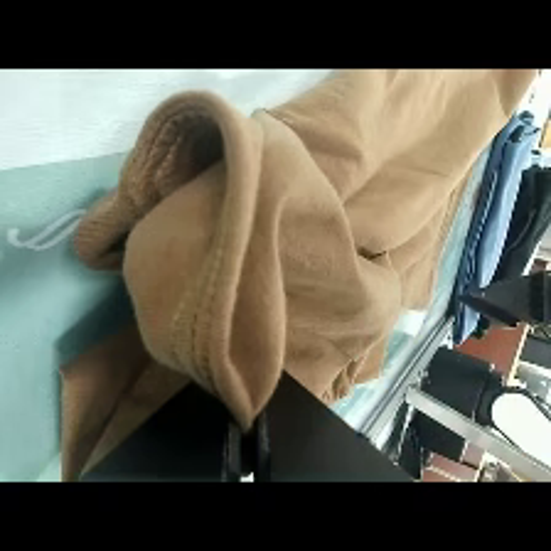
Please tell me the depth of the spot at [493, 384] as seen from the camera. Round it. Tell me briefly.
Maybe 74 cm.
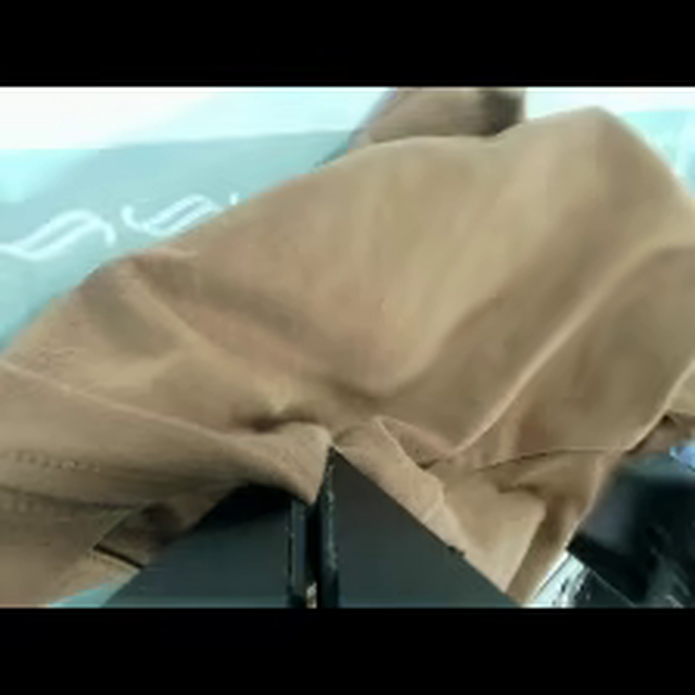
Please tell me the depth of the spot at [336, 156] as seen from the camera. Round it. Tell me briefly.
Maybe 24 cm.
